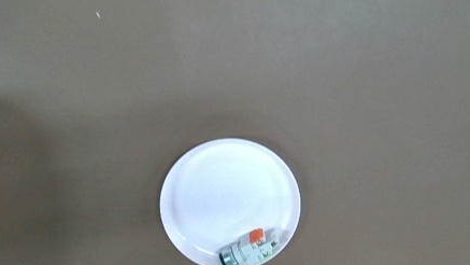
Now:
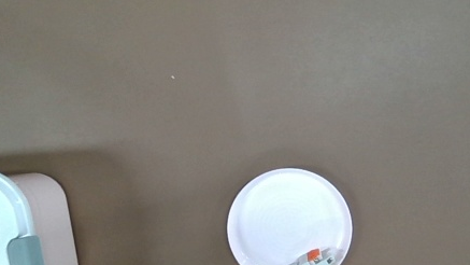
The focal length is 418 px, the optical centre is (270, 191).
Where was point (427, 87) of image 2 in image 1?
[395, 59]
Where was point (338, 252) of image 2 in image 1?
[283, 233]
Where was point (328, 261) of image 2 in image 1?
[272, 244]
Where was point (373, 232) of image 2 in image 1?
[322, 213]
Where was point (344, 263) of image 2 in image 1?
[289, 245]
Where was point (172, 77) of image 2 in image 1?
[97, 14]
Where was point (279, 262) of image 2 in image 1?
[217, 241]
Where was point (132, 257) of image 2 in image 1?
[44, 230]
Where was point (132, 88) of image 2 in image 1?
[44, 23]
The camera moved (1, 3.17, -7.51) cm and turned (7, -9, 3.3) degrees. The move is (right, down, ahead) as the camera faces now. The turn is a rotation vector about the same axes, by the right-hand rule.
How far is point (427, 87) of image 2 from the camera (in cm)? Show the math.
Match in image 1: (395, 59)
Lens distortion: small
Without the rotation = (395, 59) rotated by (-7, 9, -3.3) degrees = (458, 98)
Parallax in x = 458 - 427 = 31 px
Pixels from centre = 458 - 270 = 188 px
Depth = (focal length * move right - pixels from centre * move ahead) / parallax = (418 * 1 - 188 * (-7.51)) / 31 = (418 - (-1411.88)) / 31 = 1829.88 / 31 = 59.0 cm
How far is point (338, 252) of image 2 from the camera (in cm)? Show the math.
Match in image 1: (283, 233)
Lens distortion: small
Without the rotation = (283, 233) rotated by (-7, 9, -3.3) degrees = (355, 284)
Parallax in y = 284 - 252 = 32 px
Pixels from centre = 284 - 191 = 93 px
Depth = (focal length * move down - pixels from centre * move ahead) / parallax = (418 * 3.17 - 93 * (-7.51)) / 32 = (1325.06 - (-698.43)) / 32 = 2023.49 / 32 = 63.2 cm
